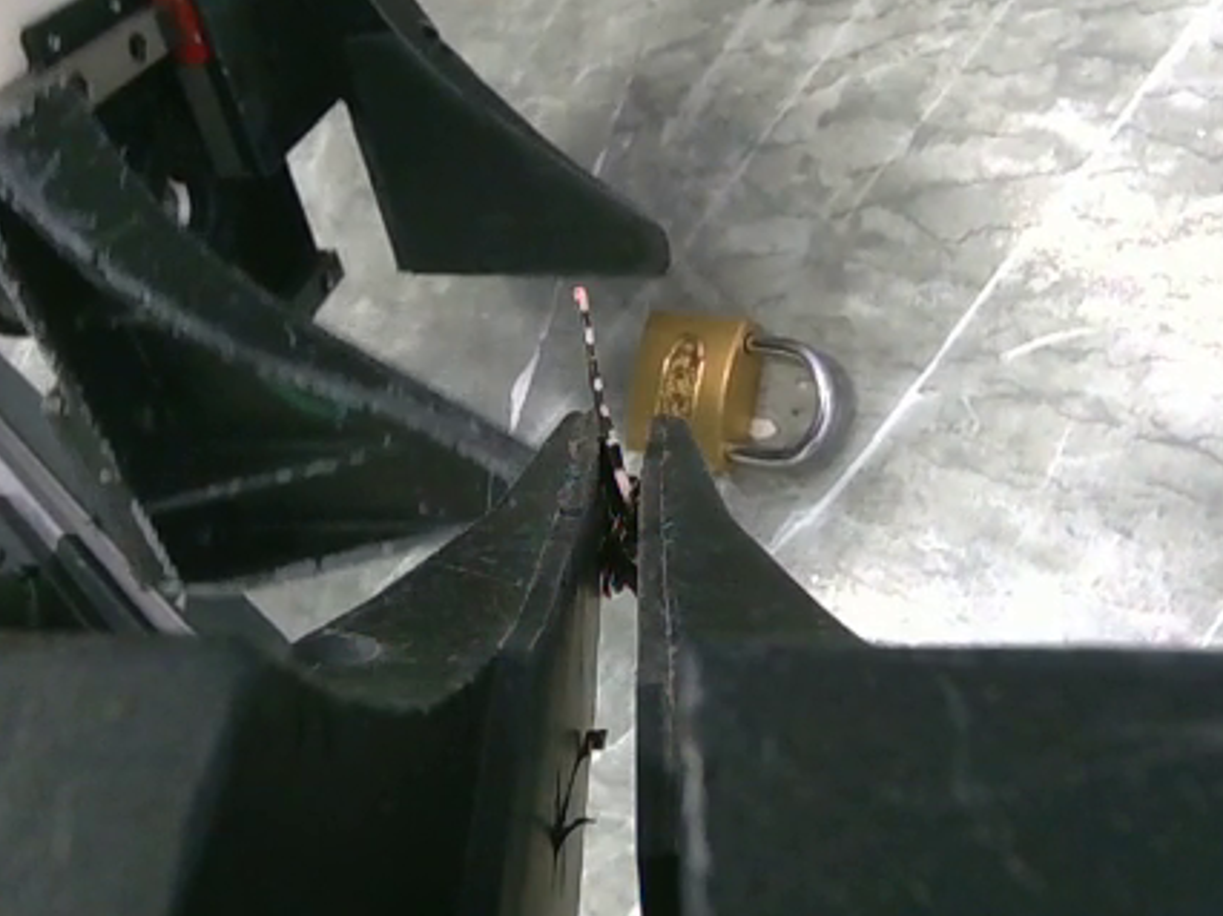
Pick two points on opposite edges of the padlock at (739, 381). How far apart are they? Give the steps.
Actual size ≈ 3.4 cm
Opposite edges: (732, 459), (745, 319)
Size in pixels = √((745 − 732)² + (459 − 319)²) = 141 px
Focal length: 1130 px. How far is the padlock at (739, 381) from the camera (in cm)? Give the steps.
Depth = focal length × actual size ÷ size in pixels = 1130 × 3.4 ÷ 141 = 27.2 cm
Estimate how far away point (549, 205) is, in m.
0.288
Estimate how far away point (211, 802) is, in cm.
3.1
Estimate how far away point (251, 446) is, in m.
0.211
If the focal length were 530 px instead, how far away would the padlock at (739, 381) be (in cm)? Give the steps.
Depth = focal length × actual size ÷ size in pixels = 530 × 3.4 ÷ 141 = 12.8 cm
